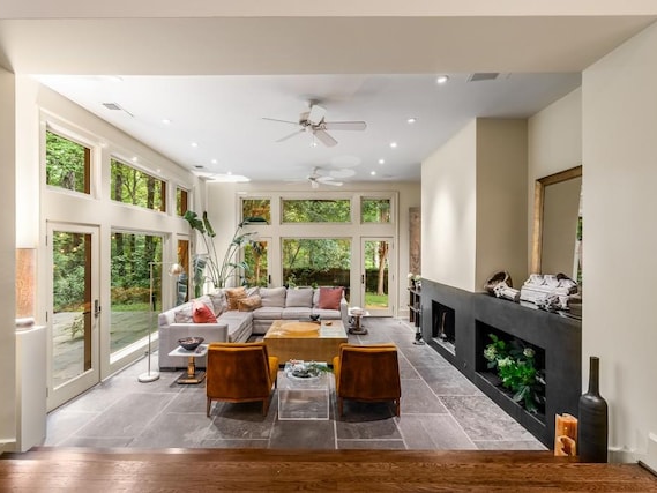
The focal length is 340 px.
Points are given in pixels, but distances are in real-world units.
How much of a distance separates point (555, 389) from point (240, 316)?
4981mm

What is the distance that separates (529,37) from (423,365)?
449cm

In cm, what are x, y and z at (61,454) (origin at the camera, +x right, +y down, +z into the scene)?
(-178, 139, 219)

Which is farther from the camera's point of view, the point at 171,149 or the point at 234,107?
the point at 171,149

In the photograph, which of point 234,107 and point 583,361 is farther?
point 234,107

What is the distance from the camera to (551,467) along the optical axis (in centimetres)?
193

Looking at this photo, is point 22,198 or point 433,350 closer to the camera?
point 22,198

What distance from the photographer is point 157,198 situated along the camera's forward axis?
640 centimetres

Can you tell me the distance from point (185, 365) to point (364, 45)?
4.68 m

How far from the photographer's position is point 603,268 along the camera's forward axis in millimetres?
2108

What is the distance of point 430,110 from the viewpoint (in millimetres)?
4225

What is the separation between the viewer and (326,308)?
24.0 feet

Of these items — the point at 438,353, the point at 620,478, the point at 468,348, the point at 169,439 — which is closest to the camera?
the point at 620,478

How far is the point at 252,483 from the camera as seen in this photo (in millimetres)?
1742

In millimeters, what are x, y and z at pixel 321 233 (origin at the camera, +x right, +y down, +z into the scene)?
(-190, -327, 8702)

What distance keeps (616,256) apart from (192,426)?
375cm

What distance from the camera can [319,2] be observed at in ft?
5.63

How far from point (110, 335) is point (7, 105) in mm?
3484

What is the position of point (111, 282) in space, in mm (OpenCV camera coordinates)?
(-3216, 530, 4882)

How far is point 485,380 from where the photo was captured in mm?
4212

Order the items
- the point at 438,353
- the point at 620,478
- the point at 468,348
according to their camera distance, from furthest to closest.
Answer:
the point at 438,353, the point at 468,348, the point at 620,478

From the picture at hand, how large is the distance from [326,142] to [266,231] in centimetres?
473

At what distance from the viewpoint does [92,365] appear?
4320mm
